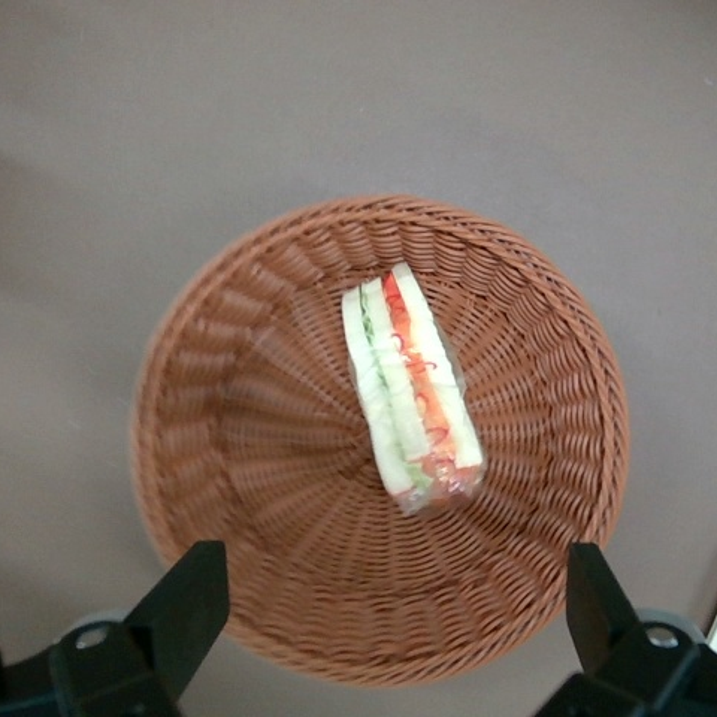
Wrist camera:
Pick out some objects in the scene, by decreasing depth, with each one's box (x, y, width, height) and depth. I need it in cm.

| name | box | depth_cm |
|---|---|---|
| brown wicker basket | [133, 196, 496, 490] | 37.8 |
| wrapped sandwich | [342, 264, 142, 250] | 27.1 |

